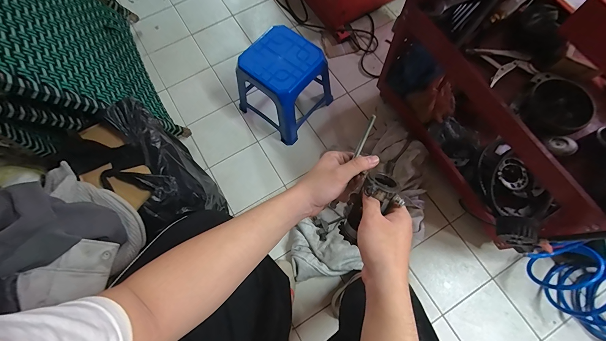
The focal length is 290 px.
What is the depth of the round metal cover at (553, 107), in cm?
67.0
